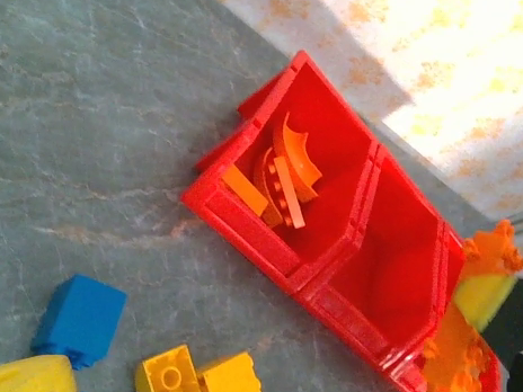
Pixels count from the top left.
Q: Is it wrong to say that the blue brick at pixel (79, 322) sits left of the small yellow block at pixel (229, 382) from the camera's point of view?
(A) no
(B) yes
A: A
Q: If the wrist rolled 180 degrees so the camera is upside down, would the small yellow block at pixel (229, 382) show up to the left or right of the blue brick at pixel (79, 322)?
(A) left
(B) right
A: A
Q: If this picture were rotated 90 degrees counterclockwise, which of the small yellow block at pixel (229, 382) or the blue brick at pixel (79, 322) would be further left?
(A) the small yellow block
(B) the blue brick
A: B
